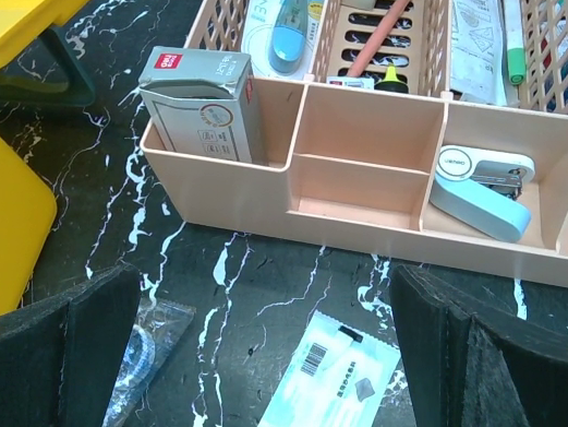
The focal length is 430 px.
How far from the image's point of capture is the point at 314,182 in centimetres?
28.3

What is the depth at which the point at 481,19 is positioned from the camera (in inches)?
13.97

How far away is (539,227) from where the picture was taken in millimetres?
269

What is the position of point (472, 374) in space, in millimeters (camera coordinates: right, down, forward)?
(39, 33, 87)

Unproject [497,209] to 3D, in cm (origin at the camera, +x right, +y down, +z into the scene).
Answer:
(12.6, -0.3, 25.0)

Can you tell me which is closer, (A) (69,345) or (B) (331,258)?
(A) (69,345)

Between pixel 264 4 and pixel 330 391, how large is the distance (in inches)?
12.36

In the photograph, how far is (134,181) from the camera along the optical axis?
0.331m

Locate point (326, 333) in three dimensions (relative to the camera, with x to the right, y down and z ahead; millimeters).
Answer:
(27, 76, 269)

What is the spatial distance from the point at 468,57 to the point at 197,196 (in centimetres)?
23.5

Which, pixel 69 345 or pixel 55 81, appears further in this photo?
pixel 55 81

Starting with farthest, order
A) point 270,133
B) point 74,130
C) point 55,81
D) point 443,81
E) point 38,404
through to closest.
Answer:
1. point 55,81
2. point 74,130
3. point 270,133
4. point 443,81
5. point 38,404

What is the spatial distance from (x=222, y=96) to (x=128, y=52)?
23.0 cm

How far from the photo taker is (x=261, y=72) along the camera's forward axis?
346 millimetres

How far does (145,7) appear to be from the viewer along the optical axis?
42.4cm

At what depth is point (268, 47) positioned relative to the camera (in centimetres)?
35.1

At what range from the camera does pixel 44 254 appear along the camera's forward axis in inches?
12.03

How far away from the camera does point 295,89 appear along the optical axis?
256 millimetres

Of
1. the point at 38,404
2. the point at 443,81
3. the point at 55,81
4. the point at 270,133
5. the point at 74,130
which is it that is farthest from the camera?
the point at 55,81

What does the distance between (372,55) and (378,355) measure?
0.246 metres

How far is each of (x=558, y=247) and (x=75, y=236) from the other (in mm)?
319

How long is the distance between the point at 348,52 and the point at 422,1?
96 millimetres

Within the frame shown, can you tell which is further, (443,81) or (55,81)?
(55,81)
